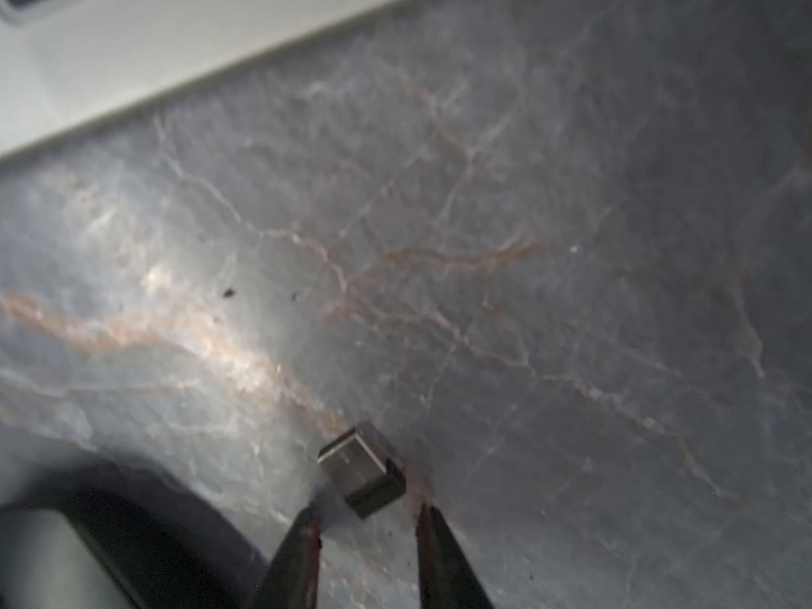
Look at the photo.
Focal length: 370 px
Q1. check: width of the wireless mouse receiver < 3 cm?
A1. yes

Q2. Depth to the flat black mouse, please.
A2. 8.2 cm

